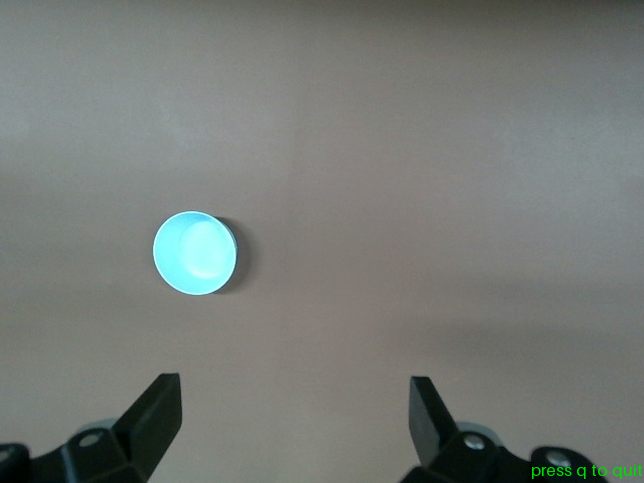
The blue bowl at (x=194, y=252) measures 12.0 cm across.
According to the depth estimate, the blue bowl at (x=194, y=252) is 58.0 cm from the camera.
